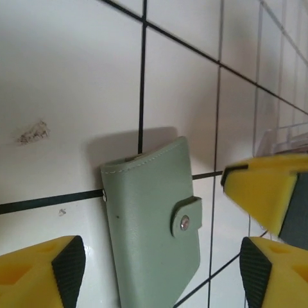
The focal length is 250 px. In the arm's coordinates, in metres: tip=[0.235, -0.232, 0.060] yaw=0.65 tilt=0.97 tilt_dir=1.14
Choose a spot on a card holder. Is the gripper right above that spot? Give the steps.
Card holder: pixel (146, 224)
Spot straight below the gripper: (79, 220)
Offset right in the image ≈ 0.030 m
Offset up in the image ≈ -0.007 m
Image right, in the arm's axes = (cos(yaw), sin(yaw)) = (cos(0.65), sin(0.65)) = (0.796, 0.605)
Image up, in the arm's axes = (-sin(yaw), cos(yaw)) = (-0.605, 0.796)
Move = offset right * image right + offset up * image up = 0.030 * (0.796, 0.605) + (-0.007) * (-0.605, 0.796) = (0.028, 0.013) m
New position = tip + move = (0.235, -0.232) + (0.028, 0.013) = (0.263, -0.219) m
Distance to move = sqrt(0.028^2 + 0.013^2) = 0.031 m
Lined up (within 0.02 m)? 0.031 >= 0.02, so no
